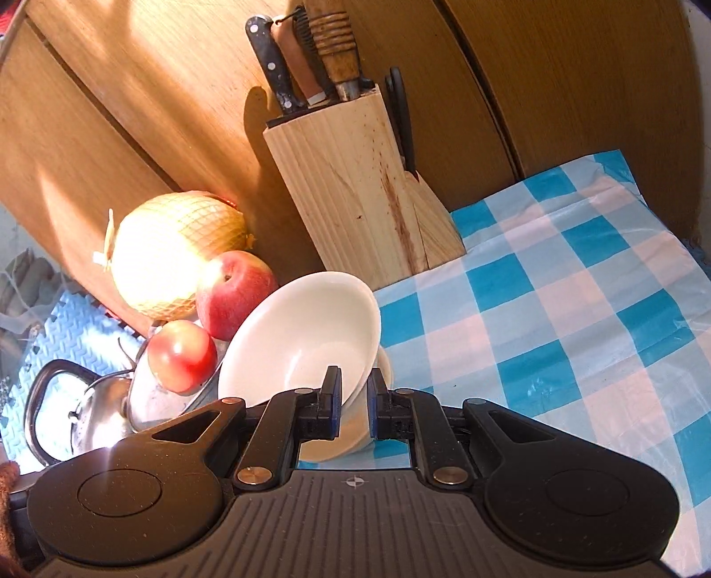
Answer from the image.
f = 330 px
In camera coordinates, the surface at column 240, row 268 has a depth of 29.2 centimeters.
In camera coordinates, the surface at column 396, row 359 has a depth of 30.8 centimeters.
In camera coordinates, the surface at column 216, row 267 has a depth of 29.2 centimeters.
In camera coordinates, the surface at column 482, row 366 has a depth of 25.3 centimeters.
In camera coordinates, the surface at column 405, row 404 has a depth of 9.8 centimeters.
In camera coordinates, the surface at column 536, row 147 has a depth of 32.5 centimeters.
